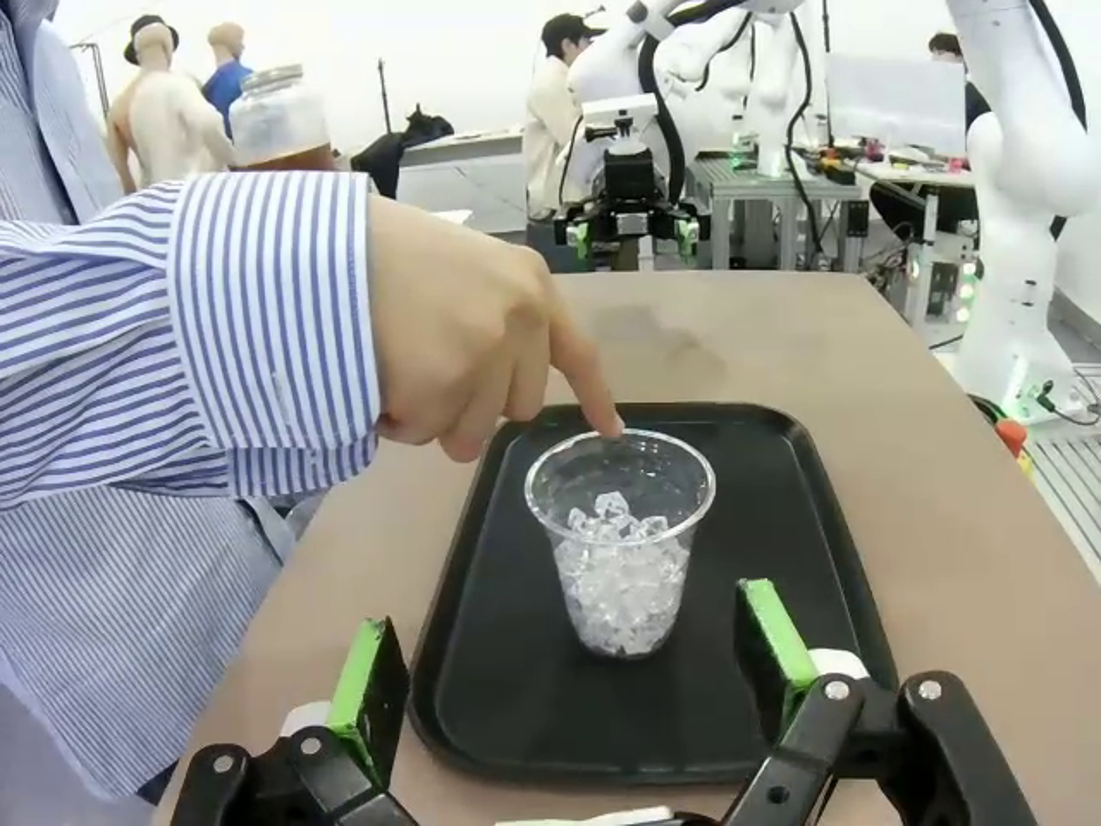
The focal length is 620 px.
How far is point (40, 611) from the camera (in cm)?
29.6
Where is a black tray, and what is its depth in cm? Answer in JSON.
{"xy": [513, 704], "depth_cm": 32.1}
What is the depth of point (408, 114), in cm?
351.5
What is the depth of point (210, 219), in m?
0.15
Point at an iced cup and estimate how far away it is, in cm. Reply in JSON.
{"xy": [621, 506], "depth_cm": 34.6}
